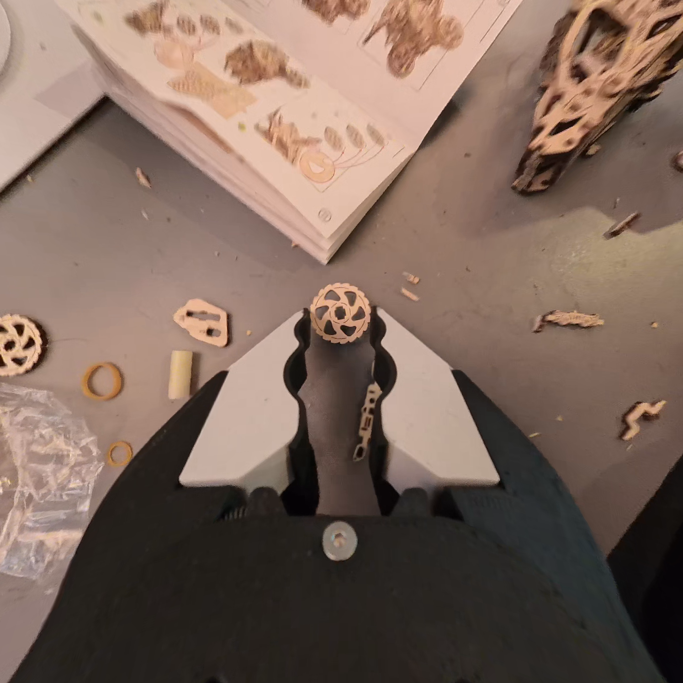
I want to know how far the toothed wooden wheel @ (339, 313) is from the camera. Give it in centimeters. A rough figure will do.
Around 16 centimeters.
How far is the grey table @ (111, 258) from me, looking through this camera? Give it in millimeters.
The depth is 162 millimeters.
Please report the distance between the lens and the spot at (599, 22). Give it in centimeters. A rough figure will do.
Roughly 14 centimeters.
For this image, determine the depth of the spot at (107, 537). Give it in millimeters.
Close to 53 millimeters.
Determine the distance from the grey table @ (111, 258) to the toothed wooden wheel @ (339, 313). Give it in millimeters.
I'd say 133 millimeters.
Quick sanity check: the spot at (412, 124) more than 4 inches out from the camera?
Yes.
